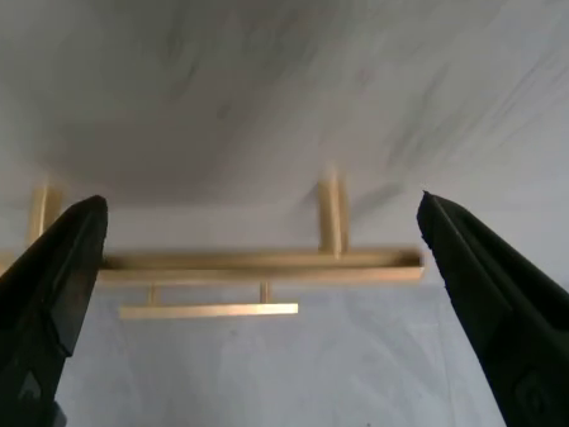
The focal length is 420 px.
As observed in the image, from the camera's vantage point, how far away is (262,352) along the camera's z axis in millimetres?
506

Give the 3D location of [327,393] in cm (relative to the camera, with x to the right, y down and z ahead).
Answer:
(5.0, 21.6, 50.5)

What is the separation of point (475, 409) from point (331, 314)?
20.6cm

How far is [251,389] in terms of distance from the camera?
0.495 metres

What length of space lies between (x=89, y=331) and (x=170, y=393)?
12.5 cm

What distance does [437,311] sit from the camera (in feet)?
1.790

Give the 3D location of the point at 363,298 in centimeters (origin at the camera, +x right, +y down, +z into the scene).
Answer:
(9.7, 10.7, 53.7)

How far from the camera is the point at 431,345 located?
0.533 metres

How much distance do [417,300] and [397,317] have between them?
3.4 centimetres

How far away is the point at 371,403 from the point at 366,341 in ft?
0.235

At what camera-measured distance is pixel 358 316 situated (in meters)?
0.531

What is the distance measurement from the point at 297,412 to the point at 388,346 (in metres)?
0.137

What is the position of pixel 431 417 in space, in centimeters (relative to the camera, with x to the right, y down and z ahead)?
(17.5, 24.6, 52.0)

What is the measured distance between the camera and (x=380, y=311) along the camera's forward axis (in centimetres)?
53.6

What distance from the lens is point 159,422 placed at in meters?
0.477

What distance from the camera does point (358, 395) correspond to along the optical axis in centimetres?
50.8

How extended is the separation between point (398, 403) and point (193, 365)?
0.820 feet

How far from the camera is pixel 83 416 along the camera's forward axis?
46.7 centimetres
